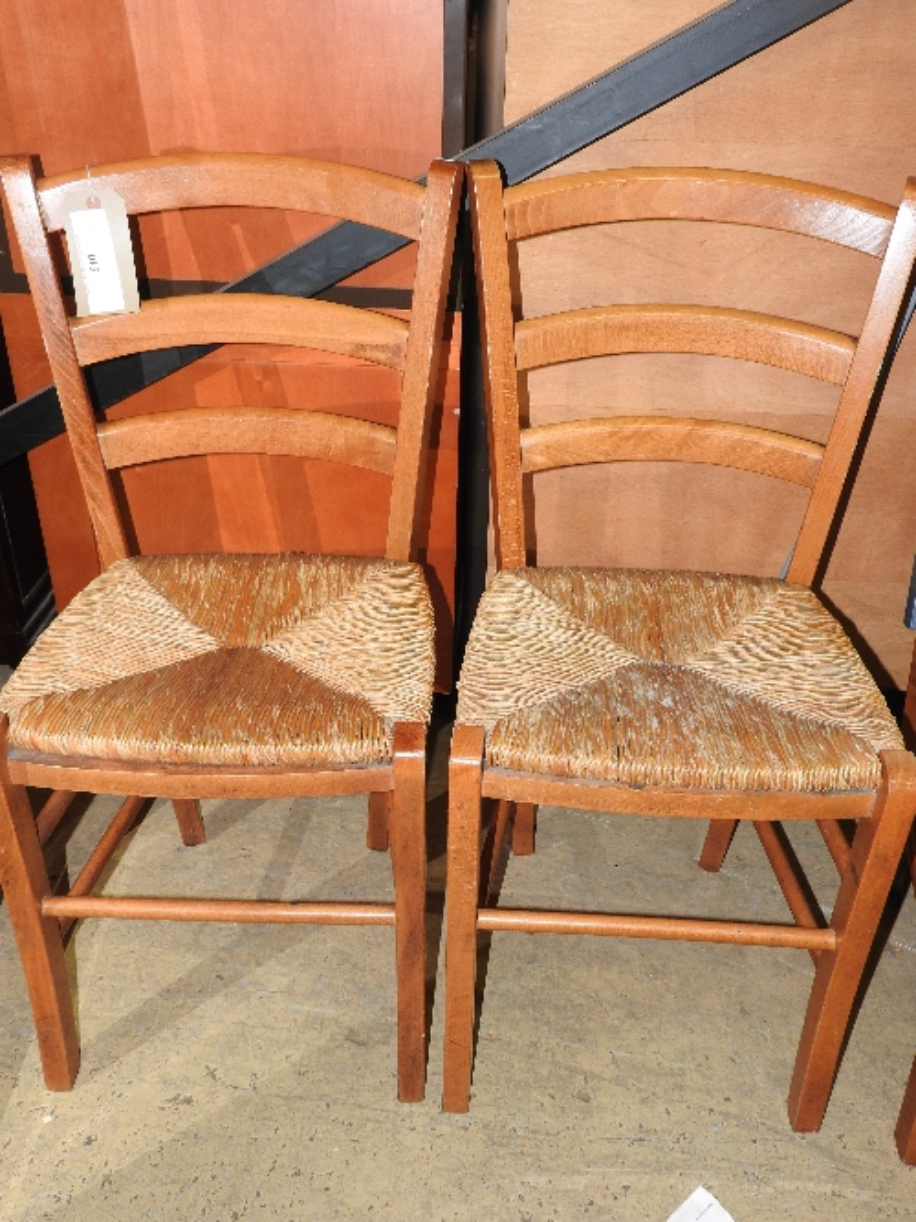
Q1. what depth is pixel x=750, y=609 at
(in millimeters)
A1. 1686 millimeters

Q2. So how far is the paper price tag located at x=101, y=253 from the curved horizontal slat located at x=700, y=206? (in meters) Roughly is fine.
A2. 0.60 meters

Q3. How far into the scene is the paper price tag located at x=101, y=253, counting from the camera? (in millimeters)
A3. 1621 millimeters

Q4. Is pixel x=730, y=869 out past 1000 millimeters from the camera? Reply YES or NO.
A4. YES

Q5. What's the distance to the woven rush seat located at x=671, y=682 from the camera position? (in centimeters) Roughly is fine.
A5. 157 centimeters

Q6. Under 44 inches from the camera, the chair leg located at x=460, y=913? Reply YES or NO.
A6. NO

